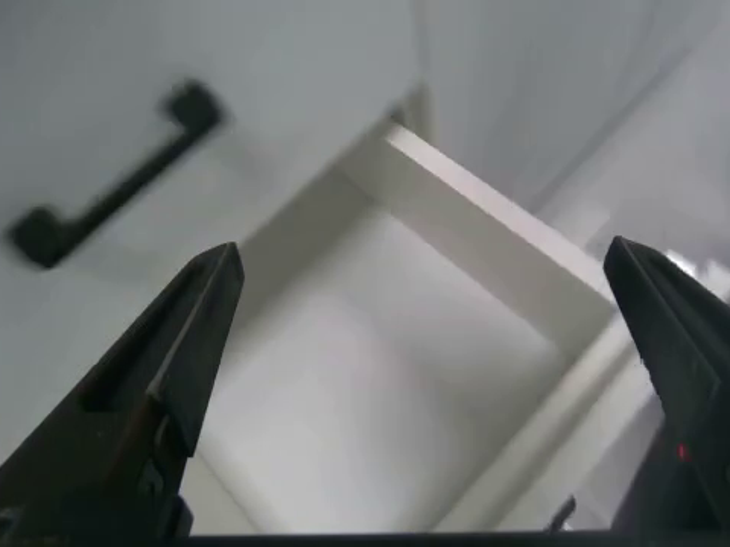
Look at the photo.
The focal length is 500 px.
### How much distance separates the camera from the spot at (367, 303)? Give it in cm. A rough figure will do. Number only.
48

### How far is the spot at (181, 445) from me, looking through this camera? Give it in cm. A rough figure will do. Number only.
9

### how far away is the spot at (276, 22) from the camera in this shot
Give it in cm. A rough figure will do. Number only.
24

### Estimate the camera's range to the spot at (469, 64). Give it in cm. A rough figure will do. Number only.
40

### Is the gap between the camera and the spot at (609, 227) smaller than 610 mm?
no

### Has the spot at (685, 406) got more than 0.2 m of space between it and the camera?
no

